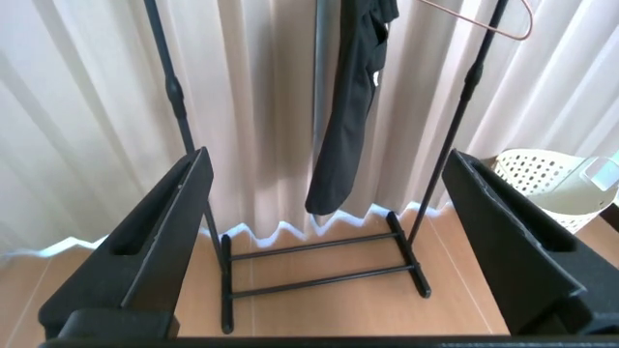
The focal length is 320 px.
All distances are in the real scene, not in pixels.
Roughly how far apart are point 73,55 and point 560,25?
1.39 metres

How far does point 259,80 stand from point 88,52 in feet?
1.44

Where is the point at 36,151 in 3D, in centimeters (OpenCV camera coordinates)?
(-85.2, -7.1, 99.0)

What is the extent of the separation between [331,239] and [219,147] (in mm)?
654

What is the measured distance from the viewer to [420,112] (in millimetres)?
1098

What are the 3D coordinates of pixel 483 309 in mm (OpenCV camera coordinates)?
(669, 517, 1188)

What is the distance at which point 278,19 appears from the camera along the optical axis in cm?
83.6

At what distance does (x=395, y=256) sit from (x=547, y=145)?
32.34 inches

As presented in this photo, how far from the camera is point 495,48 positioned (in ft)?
3.23

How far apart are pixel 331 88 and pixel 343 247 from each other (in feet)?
2.39

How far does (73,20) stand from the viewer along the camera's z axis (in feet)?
2.47

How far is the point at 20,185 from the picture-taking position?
1069mm

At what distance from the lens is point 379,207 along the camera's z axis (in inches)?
60.01

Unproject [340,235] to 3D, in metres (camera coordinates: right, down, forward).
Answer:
(0.155, 0.279, 1.437)

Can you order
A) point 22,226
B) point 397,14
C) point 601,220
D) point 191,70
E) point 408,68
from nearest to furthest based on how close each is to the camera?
point 397,14 → point 191,70 → point 408,68 → point 22,226 → point 601,220

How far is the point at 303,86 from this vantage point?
0.96 m

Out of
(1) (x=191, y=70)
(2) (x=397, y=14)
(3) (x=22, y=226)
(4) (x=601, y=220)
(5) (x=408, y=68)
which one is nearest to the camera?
(2) (x=397, y=14)

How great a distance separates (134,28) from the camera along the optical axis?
2.632ft

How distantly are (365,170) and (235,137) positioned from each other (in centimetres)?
51.8

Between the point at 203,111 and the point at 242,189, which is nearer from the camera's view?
the point at 203,111

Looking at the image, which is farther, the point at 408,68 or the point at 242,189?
the point at 242,189

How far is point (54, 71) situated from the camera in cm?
83.6

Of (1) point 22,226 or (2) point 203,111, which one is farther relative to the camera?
(1) point 22,226
